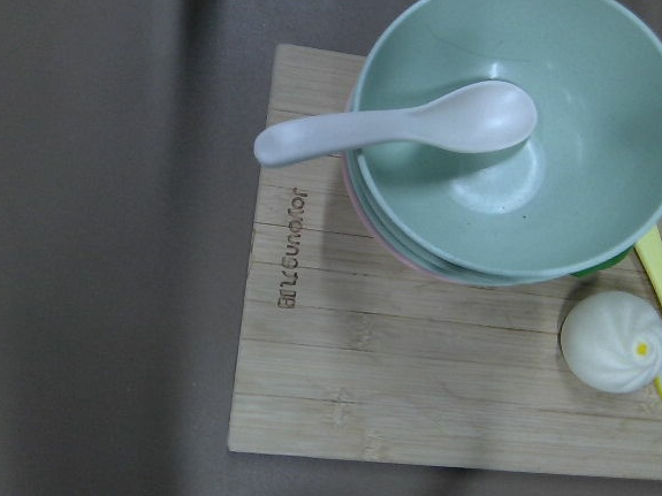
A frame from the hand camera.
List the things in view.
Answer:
In view are a stack of bowls, a spoon, a wooden board, a white bun-shaped object, and parts of some yellow and green items.
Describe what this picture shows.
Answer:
A stack of bowls with a white spoon resting in the top pale green one sits on a wooden board, next to a white bun-shaped object, all on a grey-brown surface.
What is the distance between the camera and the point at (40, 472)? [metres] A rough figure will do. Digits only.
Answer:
0.30
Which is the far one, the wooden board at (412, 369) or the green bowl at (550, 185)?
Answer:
wooden board
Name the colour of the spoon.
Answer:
The spoon is white.
